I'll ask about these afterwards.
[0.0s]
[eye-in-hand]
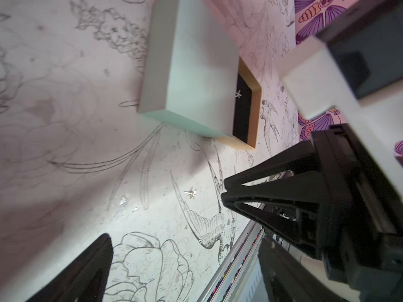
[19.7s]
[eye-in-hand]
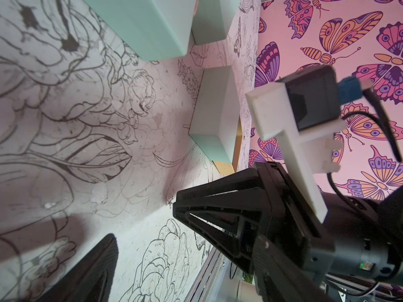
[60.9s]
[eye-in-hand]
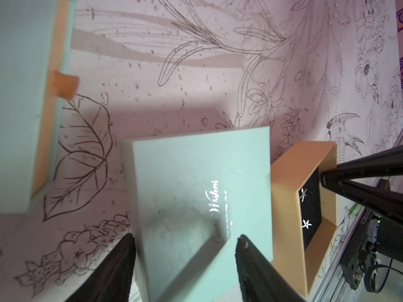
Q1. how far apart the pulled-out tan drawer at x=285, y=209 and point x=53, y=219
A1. 0.147 meters

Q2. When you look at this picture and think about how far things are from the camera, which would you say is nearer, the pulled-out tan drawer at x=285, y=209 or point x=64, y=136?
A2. point x=64, y=136

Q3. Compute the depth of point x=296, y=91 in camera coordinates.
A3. 0.198 meters

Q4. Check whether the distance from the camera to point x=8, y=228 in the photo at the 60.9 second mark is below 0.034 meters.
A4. no

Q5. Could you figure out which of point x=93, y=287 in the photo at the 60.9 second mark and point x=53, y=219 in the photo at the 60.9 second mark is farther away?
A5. point x=53, y=219 in the photo at the 60.9 second mark

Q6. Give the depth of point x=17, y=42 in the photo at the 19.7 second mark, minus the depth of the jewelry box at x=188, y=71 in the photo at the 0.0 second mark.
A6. -0.070 meters

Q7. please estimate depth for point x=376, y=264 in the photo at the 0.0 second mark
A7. 0.093 meters

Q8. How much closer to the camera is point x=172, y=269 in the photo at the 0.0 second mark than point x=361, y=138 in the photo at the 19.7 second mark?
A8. 0.478 meters

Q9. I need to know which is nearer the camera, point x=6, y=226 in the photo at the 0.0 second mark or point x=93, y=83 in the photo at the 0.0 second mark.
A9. point x=6, y=226 in the photo at the 0.0 second mark

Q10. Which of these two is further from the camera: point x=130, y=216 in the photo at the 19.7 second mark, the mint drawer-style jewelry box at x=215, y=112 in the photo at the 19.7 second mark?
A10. the mint drawer-style jewelry box at x=215, y=112 in the photo at the 19.7 second mark

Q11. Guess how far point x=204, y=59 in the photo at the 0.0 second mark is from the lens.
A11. 0.144 meters

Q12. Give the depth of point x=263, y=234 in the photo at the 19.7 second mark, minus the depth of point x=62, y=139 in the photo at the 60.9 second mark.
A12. 0.044 meters

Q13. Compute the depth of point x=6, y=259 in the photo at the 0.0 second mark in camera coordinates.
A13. 0.080 meters

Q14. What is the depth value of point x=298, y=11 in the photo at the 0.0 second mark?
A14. 0.536 meters

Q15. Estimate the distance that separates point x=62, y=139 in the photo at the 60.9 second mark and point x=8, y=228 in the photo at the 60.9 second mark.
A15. 0.047 meters

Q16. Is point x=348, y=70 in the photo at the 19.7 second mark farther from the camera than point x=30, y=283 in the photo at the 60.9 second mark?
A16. yes

